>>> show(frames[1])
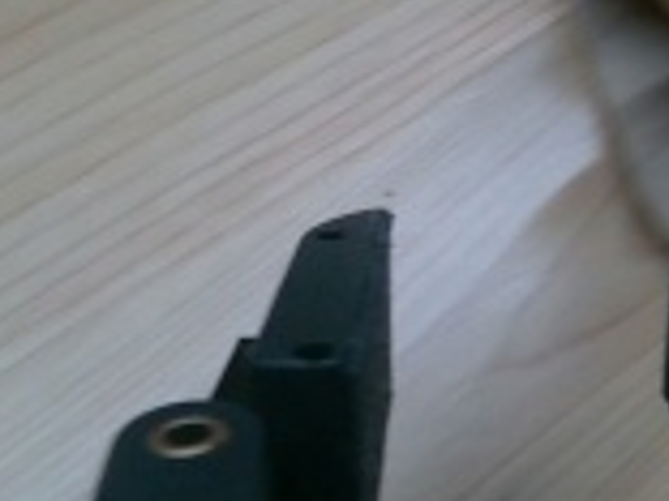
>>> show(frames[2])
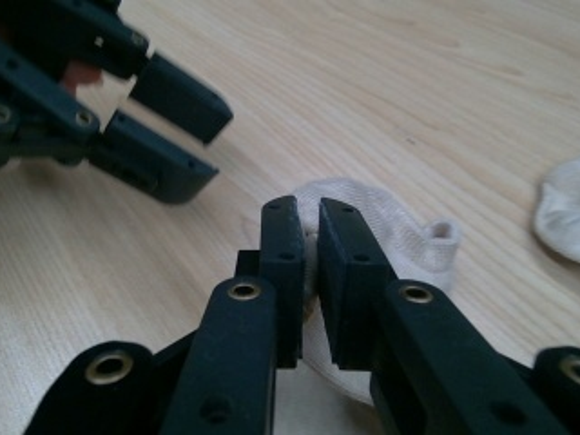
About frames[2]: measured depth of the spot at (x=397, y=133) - 23.1 cm.
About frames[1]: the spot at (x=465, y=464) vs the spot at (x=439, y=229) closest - The spot at (x=465, y=464).
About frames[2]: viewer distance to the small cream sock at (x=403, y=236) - 14.2 cm.
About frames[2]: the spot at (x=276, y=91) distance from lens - 25.4 cm.
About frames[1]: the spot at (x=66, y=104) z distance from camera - 17.6 cm.
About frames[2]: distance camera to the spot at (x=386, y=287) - 7.5 cm.
